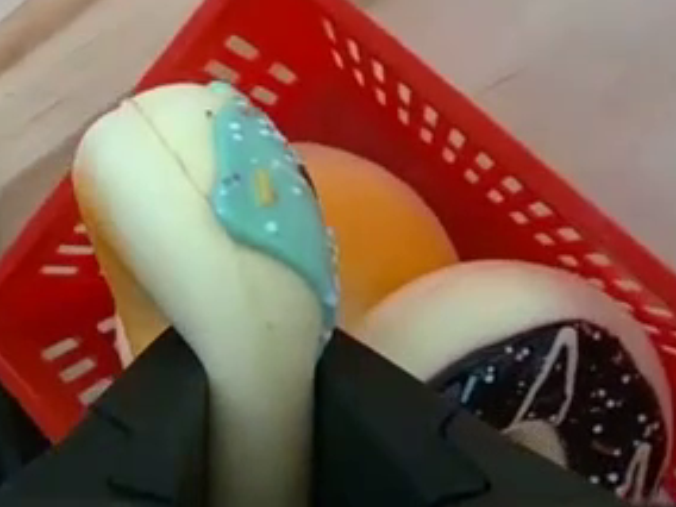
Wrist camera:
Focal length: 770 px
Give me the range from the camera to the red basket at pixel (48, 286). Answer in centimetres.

17.9 cm

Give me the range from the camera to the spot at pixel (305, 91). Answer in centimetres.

19.2 cm

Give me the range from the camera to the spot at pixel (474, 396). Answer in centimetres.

14.6 cm

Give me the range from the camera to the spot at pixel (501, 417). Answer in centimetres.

14.9 cm

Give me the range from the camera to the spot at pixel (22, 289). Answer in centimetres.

17.4 cm

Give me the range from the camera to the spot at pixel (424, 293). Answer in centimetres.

15.1 cm

